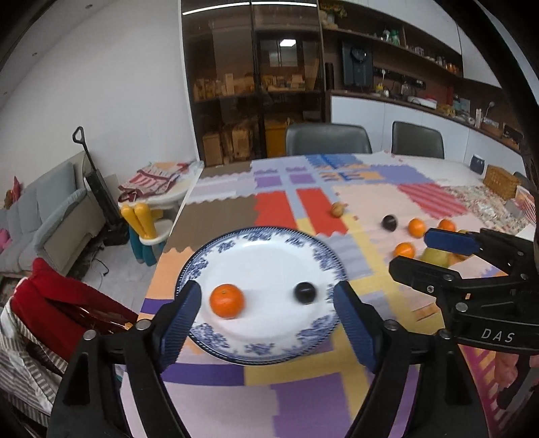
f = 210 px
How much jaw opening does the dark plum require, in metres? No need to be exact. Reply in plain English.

The true width of the dark plum is 0.03 meters.

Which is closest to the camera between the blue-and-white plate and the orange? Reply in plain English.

Between the blue-and-white plate and the orange, the one that comes first in depth is the orange.

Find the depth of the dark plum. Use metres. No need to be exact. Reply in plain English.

The dark plum has a depth from the camera of 0.22 meters.

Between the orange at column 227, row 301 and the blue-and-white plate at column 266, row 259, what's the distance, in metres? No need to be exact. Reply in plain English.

Taking depth into account, the orange and the blue-and-white plate are 0.10 meters apart.

